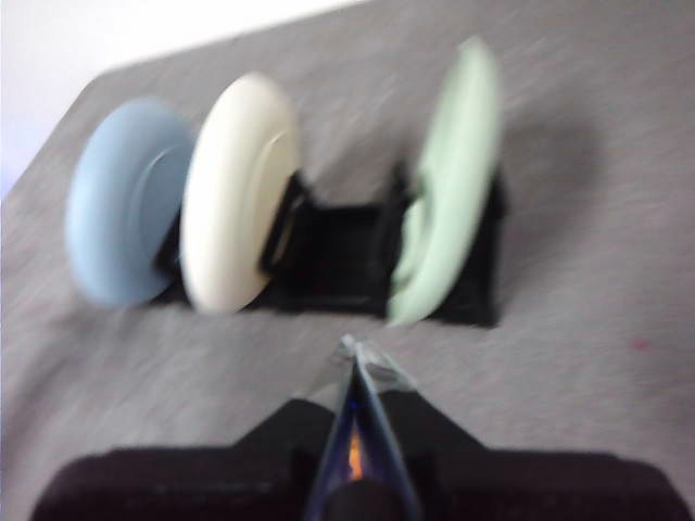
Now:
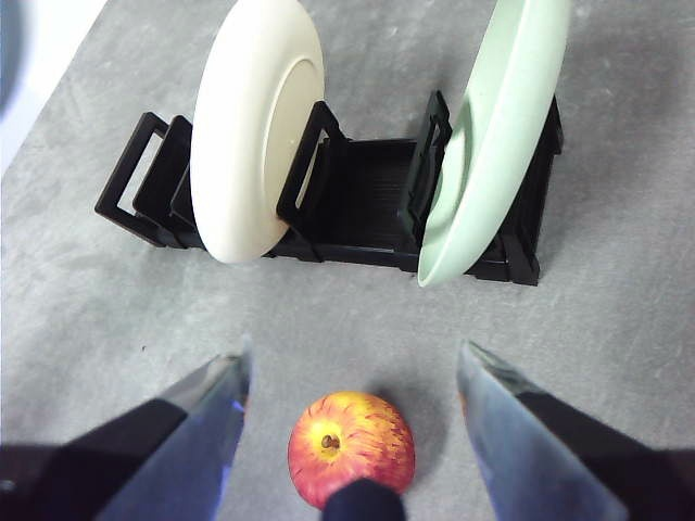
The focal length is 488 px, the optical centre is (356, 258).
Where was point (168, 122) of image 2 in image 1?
hidden
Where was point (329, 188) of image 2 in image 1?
[306, 246]
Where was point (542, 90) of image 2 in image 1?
[489, 161]
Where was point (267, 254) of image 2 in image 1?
[249, 306]
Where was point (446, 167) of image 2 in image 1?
[408, 229]
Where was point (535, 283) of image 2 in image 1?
[494, 326]
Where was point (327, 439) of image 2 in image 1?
hidden
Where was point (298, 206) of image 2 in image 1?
[278, 262]
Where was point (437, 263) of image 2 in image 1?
[409, 302]
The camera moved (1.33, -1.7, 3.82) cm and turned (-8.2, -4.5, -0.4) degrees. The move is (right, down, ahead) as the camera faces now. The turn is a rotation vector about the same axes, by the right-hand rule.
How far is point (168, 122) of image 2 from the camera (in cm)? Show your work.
In image 1: hidden, so can't triangulate
Estimated depth ≈ 62.8 cm
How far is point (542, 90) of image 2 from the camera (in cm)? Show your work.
In image 1: (489, 161)
Lens distortion: small
With the camera's turn undone = (489, 161) rotated by (8.2, 4.5, 0.4) degrees = (539, 83)
Parallax in y = 83 - 90 = -7 px, too small to triangulate
Estimated depth ≈ 20.3 cm
